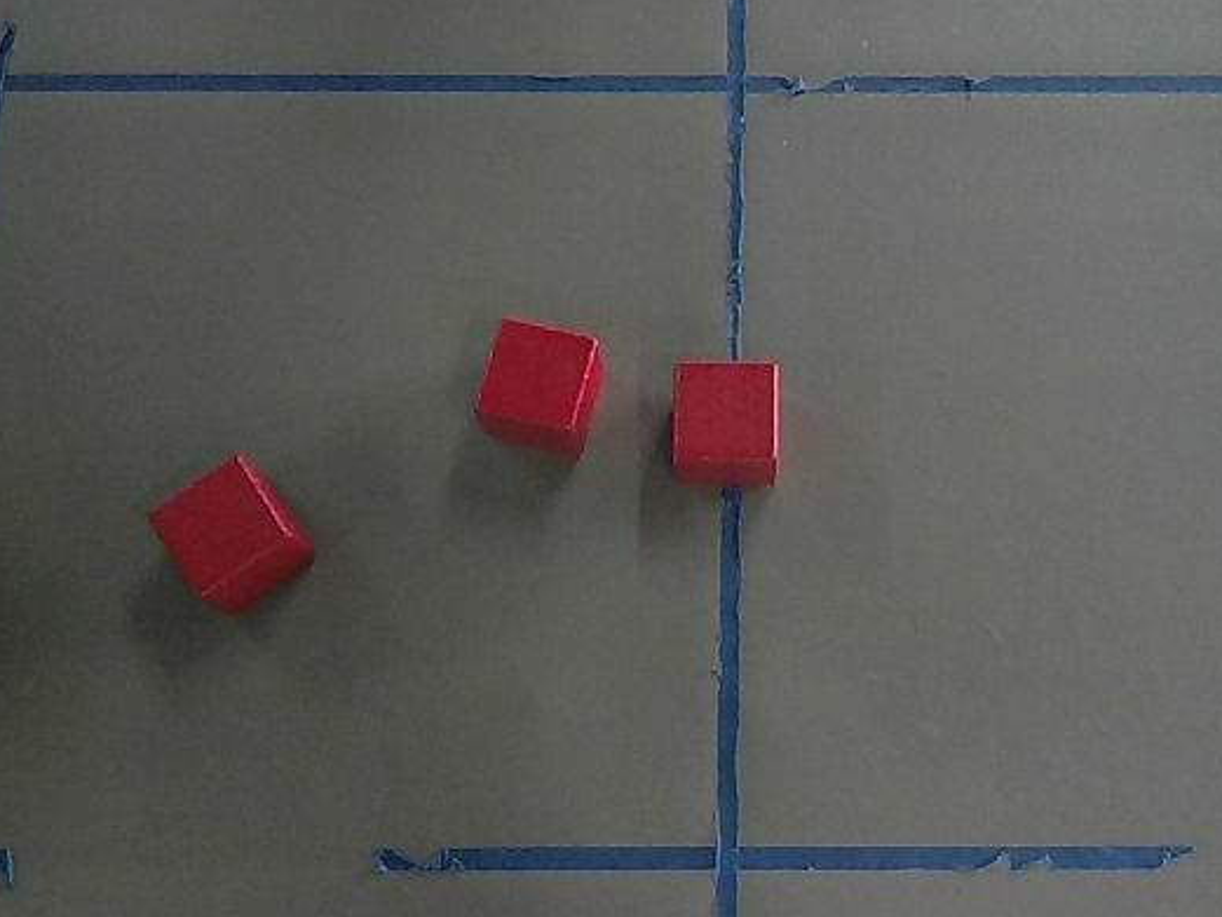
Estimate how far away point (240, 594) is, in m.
0.789
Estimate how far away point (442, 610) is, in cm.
79.5
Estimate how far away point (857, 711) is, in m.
0.782
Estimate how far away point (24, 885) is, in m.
0.751
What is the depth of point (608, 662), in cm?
78.7
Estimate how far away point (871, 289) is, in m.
0.854
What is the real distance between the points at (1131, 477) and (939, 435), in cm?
9.8
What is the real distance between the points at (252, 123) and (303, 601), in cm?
26.3
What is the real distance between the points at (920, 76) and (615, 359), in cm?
22.9
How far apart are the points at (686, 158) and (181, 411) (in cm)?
29.0
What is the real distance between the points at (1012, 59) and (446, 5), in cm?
31.5
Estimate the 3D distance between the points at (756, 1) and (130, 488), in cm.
41.7
